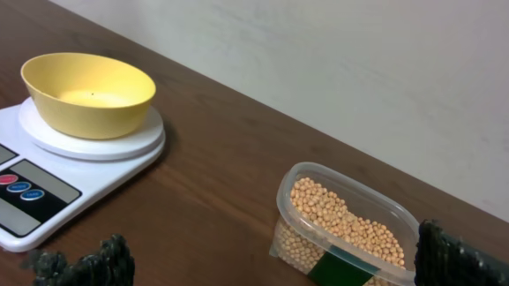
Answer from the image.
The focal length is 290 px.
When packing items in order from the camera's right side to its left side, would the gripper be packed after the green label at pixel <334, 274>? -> Yes.
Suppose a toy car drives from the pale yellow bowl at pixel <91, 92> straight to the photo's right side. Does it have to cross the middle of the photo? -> Yes.
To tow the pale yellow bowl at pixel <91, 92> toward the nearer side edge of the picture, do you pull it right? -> No.
